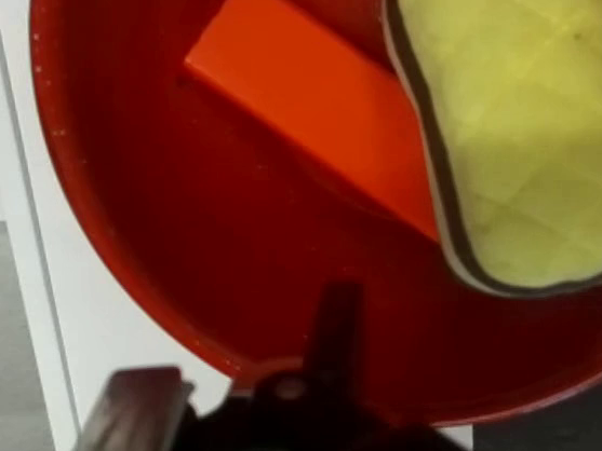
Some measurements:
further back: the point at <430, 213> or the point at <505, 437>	The point at <505, 437>
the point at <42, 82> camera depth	19 cm
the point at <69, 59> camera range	19 cm
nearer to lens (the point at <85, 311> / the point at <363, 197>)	The point at <363, 197>
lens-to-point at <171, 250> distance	20 cm
